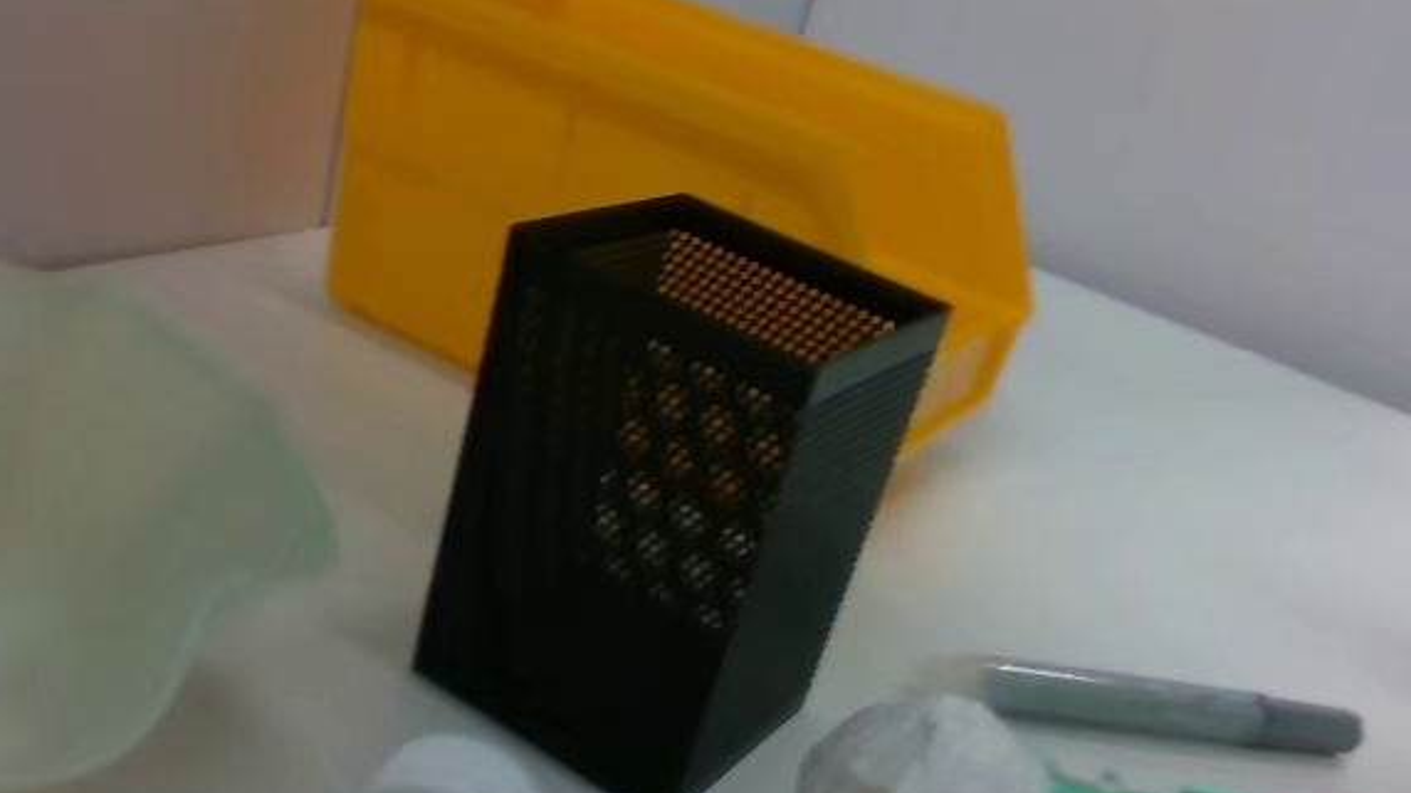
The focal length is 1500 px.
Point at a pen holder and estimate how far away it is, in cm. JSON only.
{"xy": [683, 497], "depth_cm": 29.5}
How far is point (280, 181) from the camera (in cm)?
57.3
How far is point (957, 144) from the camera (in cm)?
51.8
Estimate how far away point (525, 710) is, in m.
0.330
